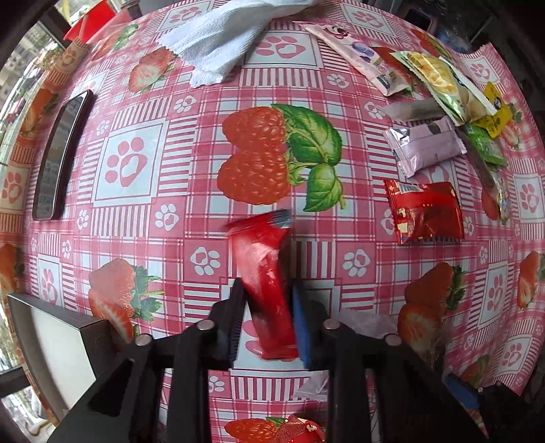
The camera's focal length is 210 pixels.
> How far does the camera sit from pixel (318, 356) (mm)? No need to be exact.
Pixel (318, 356) sits 65mm from the camera.
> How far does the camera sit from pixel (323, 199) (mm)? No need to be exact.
Pixel (323, 199) sits 118mm from the camera.
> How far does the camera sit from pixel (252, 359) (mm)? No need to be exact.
Pixel (252, 359) sits 113mm from the camera.
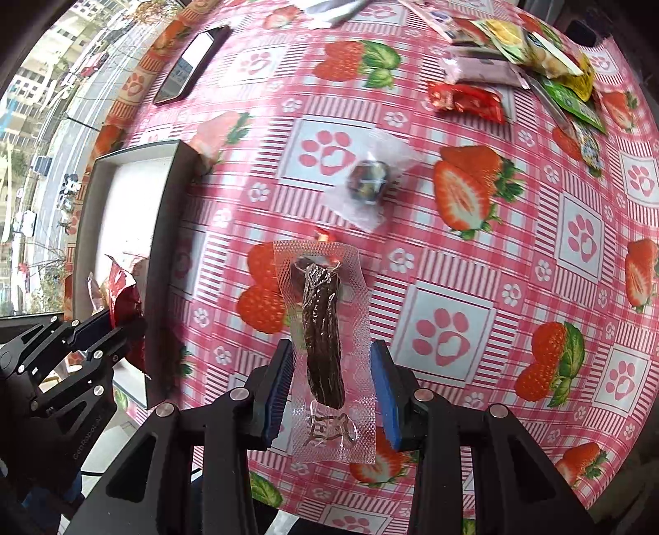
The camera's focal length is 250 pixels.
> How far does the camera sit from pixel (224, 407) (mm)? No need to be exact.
Pixel (224, 407) sits 62mm from the camera.
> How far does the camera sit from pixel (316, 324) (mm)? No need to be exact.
Pixel (316, 324) sits 125mm from the camera.
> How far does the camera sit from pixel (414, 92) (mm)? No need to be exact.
Pixel (414, 92) sits 186mm from the camera.
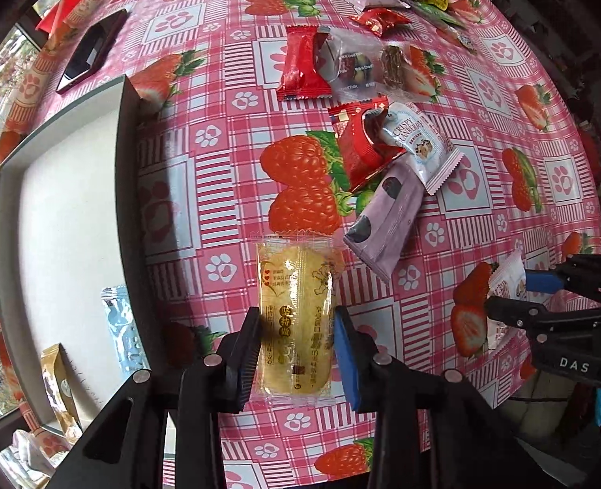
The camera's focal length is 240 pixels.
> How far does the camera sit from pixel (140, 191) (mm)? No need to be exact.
Pixel (140, 191) sits 147mm from the camera.
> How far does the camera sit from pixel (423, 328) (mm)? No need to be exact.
Pixel (423, 328) sits 161mm from the camera.
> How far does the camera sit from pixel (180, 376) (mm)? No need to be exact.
Pixel (180, 376) sits 69mm from the camera.
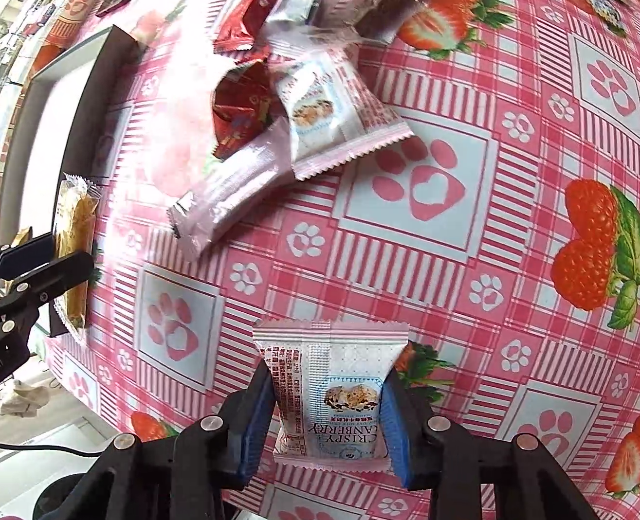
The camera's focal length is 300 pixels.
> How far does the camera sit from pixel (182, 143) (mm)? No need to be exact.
Pixel (182, 143) sits 197mm from the camera.
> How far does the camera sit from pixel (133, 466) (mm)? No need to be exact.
Pixel (133, 466) sits 45mm from the camera.
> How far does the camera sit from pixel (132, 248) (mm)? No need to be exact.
Pixel (132, 248) sits 212mm from the camera.
